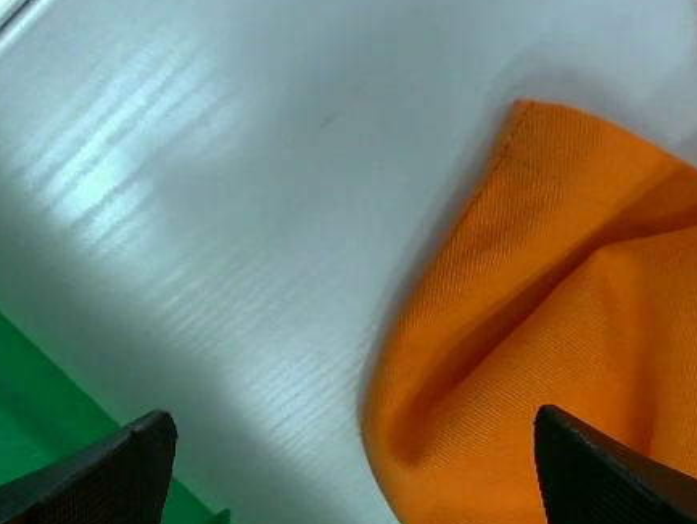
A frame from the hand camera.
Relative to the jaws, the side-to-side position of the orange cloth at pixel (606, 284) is 8.6 centimetres to the right.
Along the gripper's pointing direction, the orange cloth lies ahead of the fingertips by 6.8 centimetres.
